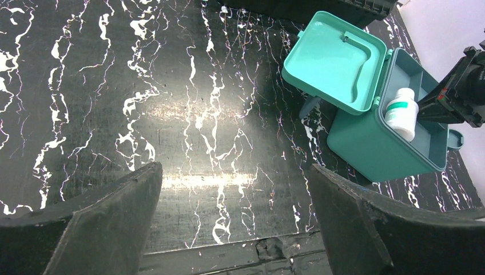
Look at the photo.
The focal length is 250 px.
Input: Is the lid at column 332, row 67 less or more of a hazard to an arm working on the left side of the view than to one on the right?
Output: less
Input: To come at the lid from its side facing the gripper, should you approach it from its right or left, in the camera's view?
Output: left
